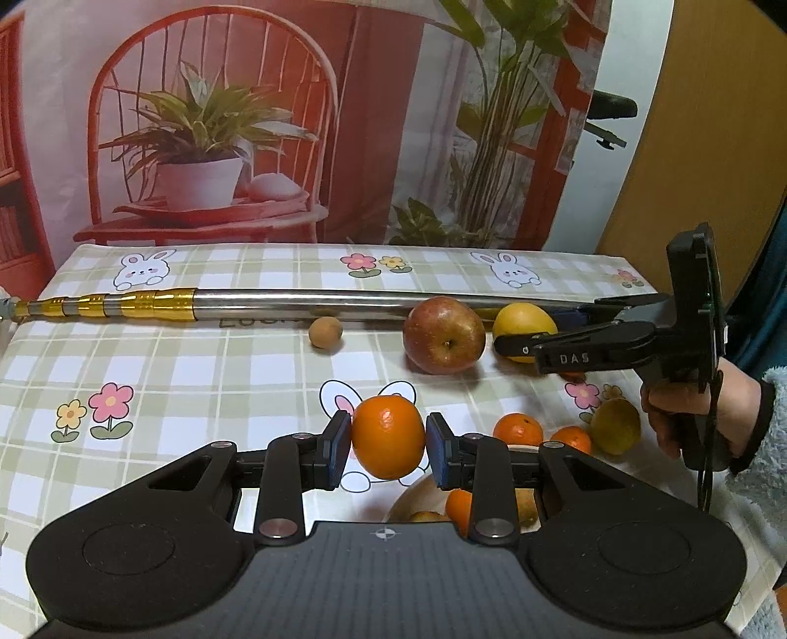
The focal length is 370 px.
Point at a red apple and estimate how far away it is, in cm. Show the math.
Position in the image: (443, 335)
Opposite edges: (403, 338), (485, 333)
Span in pixels = sqrt((485 - 403)^2 + (338 - 333)^2) = 82 px
Real span ≈ 6.0 cm
Depth = focal length * real span / span in pixels = 370 * 6.0 / 82 = 27.1 cm
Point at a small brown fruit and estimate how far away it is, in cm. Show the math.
Position in the image: (325, 333)
Opposite edges: (325, 316), (325, 351)
Span in pixels = 351 - 316 = 35 px
Real span ≈ 2.7 cm
Depth = focal length * real span / span in pixels = 370 * 2.7 / 35 = 28.5 cm
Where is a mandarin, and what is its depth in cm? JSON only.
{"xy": [388, 437], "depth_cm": 13.1}
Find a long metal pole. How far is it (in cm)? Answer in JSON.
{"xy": [305, 305], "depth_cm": 28.8}
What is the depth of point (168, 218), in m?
0.473
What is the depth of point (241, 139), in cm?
43.5
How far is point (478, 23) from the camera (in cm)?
39.2
